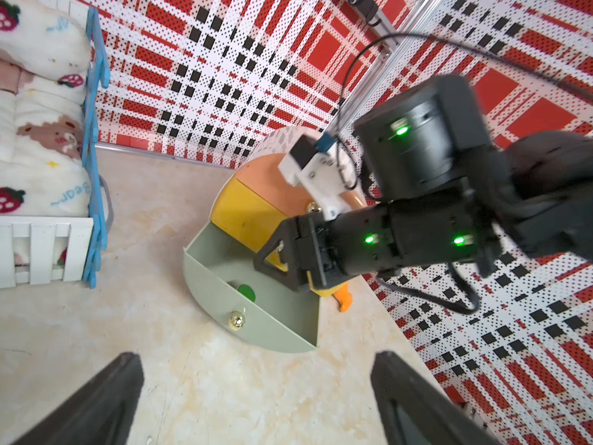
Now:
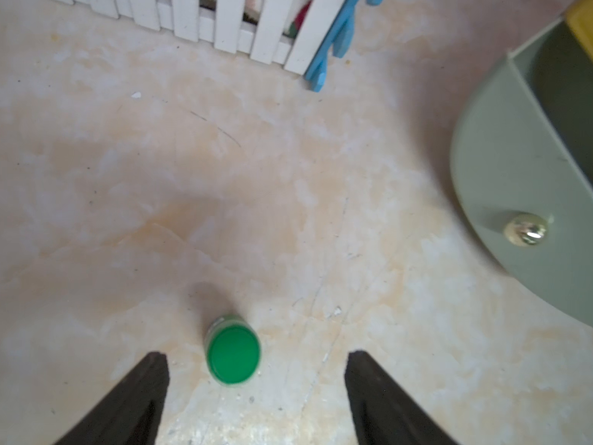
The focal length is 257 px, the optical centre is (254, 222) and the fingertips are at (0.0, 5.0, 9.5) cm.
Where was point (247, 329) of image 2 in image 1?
out of view
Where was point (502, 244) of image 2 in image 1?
[235, 331]
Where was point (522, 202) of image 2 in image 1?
[228, 307]
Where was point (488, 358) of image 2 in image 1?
[266, 403]
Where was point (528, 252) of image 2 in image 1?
[243, 330]
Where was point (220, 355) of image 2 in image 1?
out of view
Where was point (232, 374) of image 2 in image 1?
out of view
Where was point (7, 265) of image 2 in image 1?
out of view
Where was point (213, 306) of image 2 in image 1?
out of view
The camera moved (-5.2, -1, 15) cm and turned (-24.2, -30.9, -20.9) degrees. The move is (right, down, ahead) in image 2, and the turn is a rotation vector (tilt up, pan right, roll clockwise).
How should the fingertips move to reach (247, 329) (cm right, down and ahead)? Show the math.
Same point in image 1: out of view, so can't triangulate
Estimated depth ≈ 15.5 cm
Right of the camera ≈ -0.4 cm
Down from the camera ≈ 6.1 cm
From the fingertips = (right, down, depth) - fingertips = (-0.4, 6.1, 15.5) - (0.0, 5.0, 9.5) = (-0.4, 1.1, 6.0) cm
Between the fingers? no
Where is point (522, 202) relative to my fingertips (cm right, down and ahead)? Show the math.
Same point in image 1: (228, 307)
Lens distortion: small
Corrected for the turn = (228, 307) rotated by (24.2, 30.9, 20.9) degrees = (361, 209)
Shift in x = 361 - 522 = -161 px
Pixels from centre = 361 - 254 = 107 px
Depth = (focal length × move right - pixels from centre × move ahead) / shift = (257 × (-5.2) - 107 × 15) / (-161) = (-1336.4 - 1605) / (-161) = -2941.4 / (-161) = 18.3 cm
Right of the camera = (x - centre x) × depth / focal length = (522 - 254) × 18.3 / 257 = 19.1 cm
Down from the camera = (y - centre y) × depth / focal length = (202 - 222) × 18.3 / 257 = -1.4 cm
From the fingertips = (right, down, depth) - fingertips = (19.1, -1.4, 18.3) - (0.0, 5.0, 9.5) = (19.1, -6.4, 8.8) cm
Between the fingers? no
